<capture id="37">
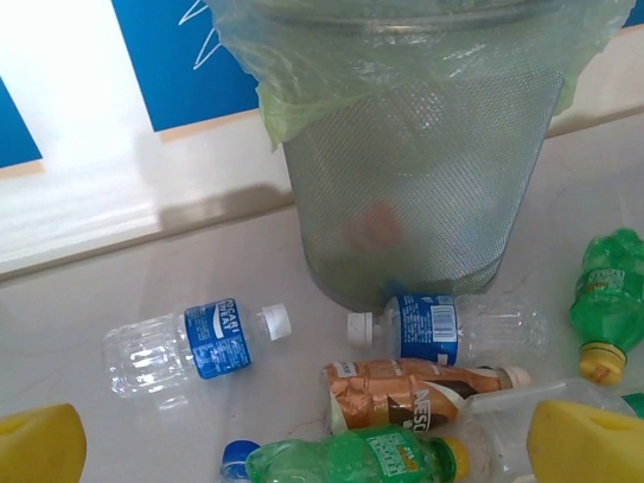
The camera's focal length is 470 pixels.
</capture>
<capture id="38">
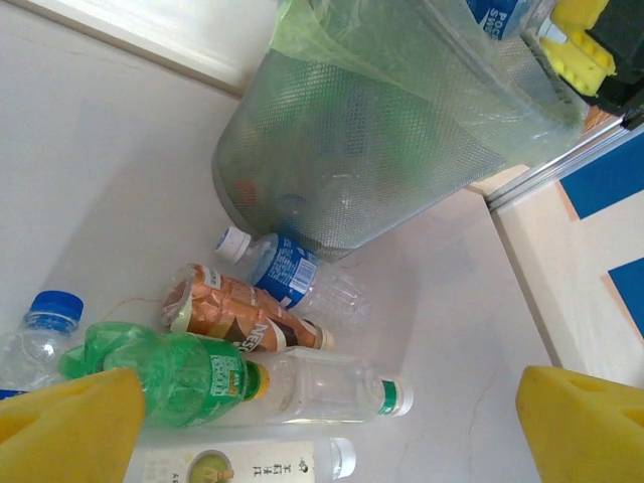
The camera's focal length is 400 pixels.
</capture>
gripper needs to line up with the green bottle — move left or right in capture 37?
right
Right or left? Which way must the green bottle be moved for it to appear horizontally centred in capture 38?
right
